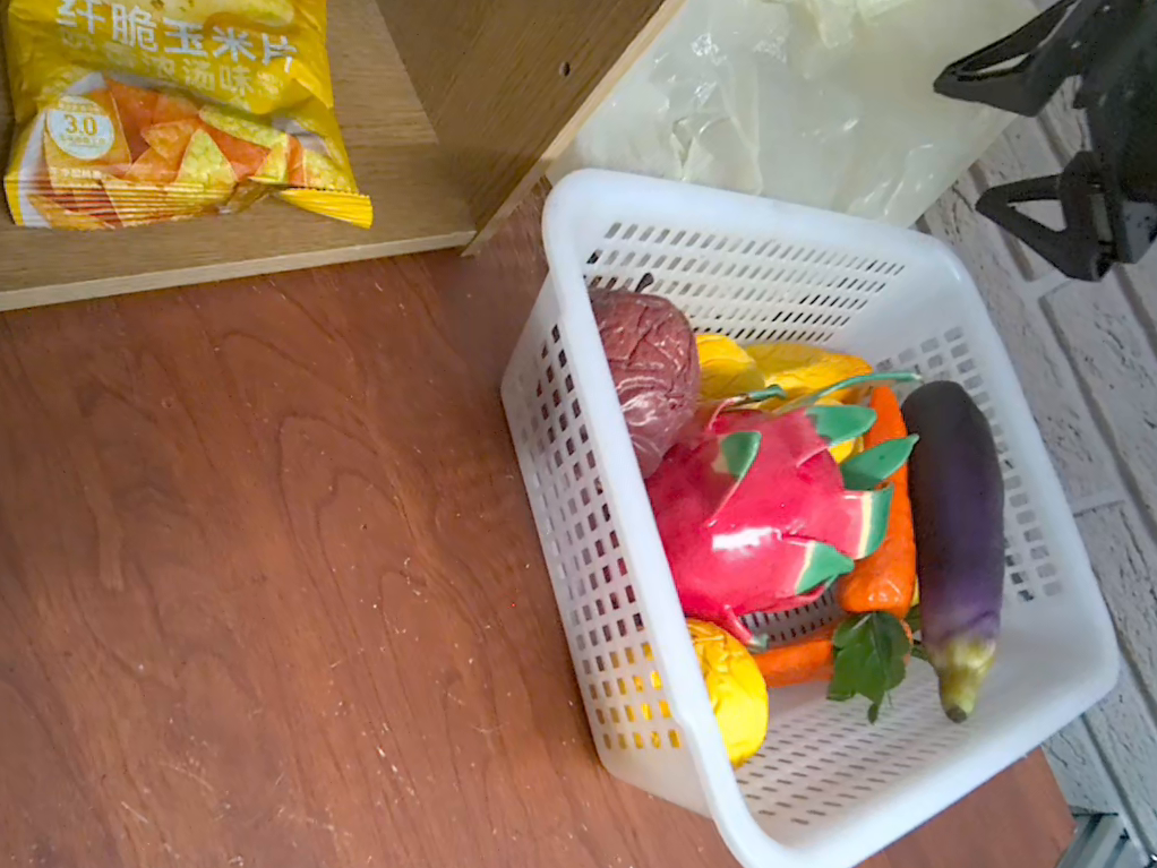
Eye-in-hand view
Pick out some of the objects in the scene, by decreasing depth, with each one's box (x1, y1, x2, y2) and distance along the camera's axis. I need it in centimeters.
purple eggplant: [901, 381, 1005, 721]; 42.9 cm
orange carrot: [838, 385, 917, 617]; 40.9 cm
orange carrot: [753, 626, 834, 687]; 40.8 cm
red dragon fruit: [645, 405, 893, 644]; 32.9 cm
yellow lemon: [688, 620, 769, 766]; 31.6 cm

